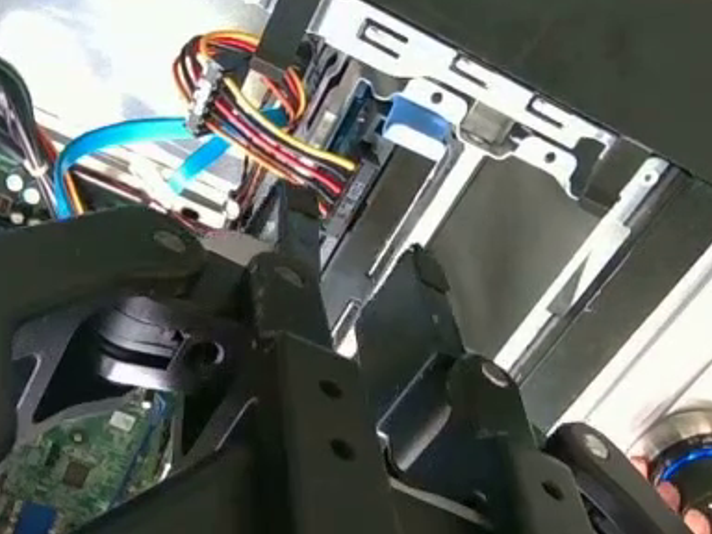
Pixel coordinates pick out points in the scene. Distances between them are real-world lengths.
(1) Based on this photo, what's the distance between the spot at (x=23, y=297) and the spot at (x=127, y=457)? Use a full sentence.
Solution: The spot at (x=127, y=457) lies at a distance from the spot at (x=23, y=297) of about 38.2 cm.
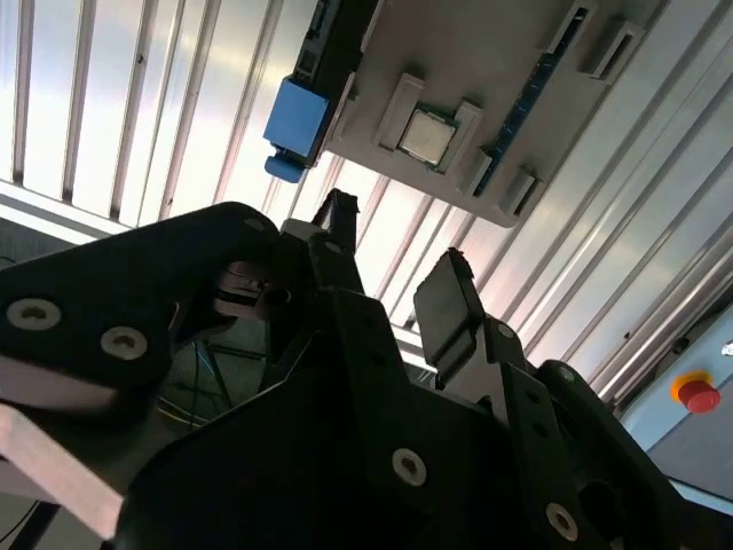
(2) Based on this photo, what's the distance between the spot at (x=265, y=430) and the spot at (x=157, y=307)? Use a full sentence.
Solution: The spot at (x=157, y=307) lies at a distance from the spot at (x=265, y=430) of about 2.7 cm.
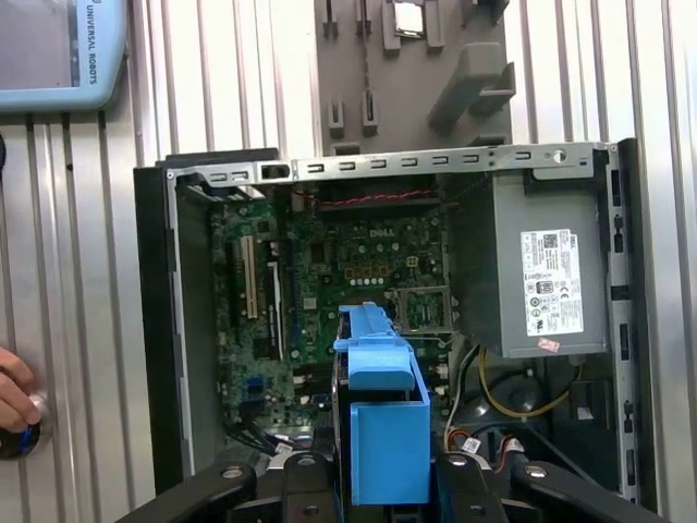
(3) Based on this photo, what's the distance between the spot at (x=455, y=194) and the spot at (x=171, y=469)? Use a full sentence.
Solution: The spot at (x=171, y=469) lies at a distance from the spot at (x=455, y=194) of about 33.1 cm.
